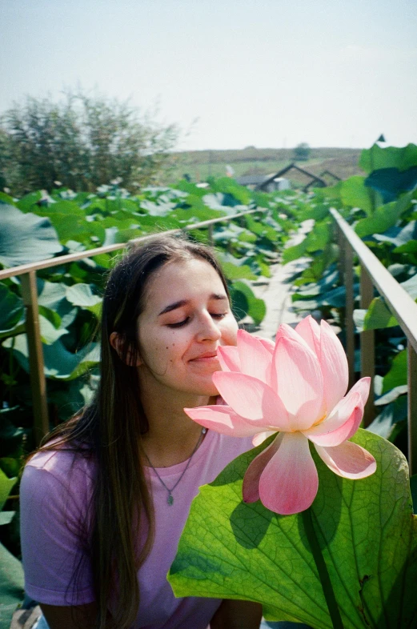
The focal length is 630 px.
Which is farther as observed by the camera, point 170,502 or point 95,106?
point 95,106

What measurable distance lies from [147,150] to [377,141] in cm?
1486

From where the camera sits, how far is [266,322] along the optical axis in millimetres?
5062

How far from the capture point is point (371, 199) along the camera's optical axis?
13.9 ft

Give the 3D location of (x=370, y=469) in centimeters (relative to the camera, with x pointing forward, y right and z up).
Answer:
(40, 10, -10)

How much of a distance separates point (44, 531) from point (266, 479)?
2.74 feet

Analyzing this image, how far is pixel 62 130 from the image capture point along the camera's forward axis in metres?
16.8

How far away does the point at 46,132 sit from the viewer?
1647 cm

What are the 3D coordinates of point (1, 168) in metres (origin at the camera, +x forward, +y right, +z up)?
(15.17, -4.96, 3.49)

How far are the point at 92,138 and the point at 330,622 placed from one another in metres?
17.8

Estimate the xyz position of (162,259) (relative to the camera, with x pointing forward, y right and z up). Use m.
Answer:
(1.18, -0.08, 0.10)

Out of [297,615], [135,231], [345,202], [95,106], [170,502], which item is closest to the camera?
[297,615]

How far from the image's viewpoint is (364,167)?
407 cm

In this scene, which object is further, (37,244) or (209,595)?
(37,244)

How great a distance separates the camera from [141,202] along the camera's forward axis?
22.1 ft

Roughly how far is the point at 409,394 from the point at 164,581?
57 cm

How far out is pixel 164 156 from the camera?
1858cm

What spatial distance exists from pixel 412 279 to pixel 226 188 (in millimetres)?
7628

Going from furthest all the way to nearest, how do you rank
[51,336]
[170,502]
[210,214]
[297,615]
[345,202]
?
[210,214], [345,202], [51,336], [170,502], [297,615]

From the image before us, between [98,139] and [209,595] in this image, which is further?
[98,139]

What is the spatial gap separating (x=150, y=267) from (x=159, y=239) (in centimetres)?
13

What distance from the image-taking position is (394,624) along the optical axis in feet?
1.80

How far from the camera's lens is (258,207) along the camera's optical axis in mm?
10078
